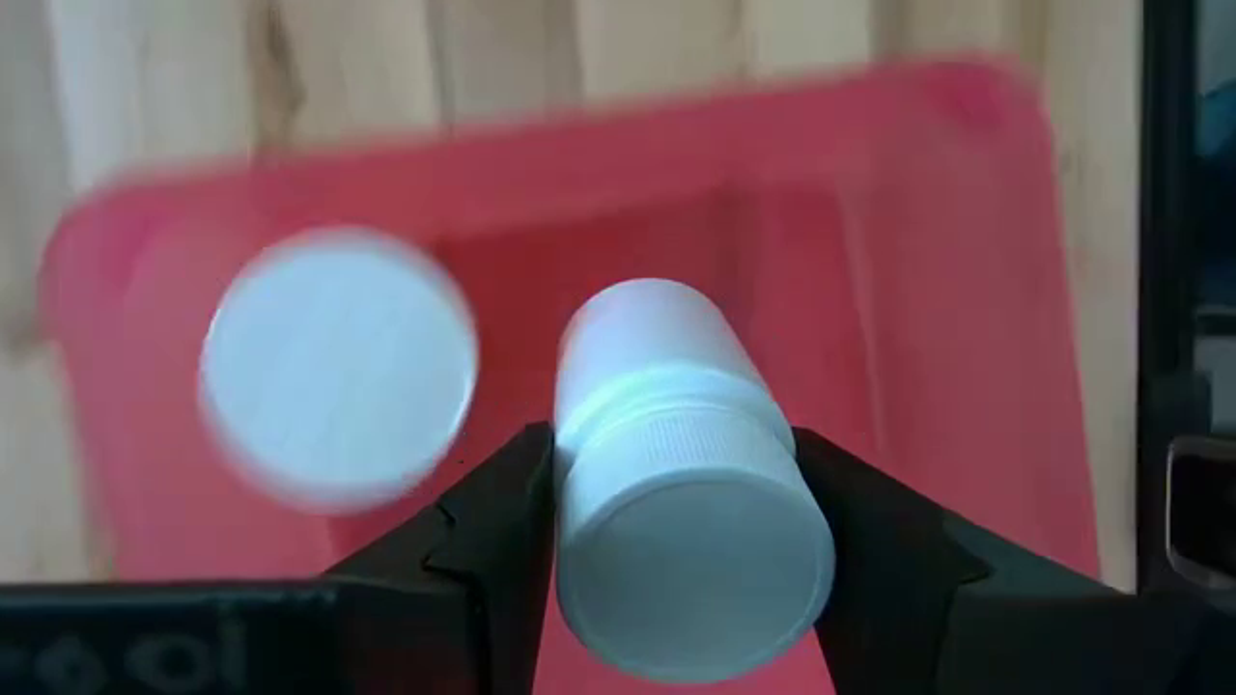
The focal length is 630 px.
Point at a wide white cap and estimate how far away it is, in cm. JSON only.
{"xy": [337, 385], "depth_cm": 10.7}
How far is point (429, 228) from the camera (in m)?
0.172
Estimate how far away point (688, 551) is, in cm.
7.7
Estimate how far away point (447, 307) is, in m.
0.110
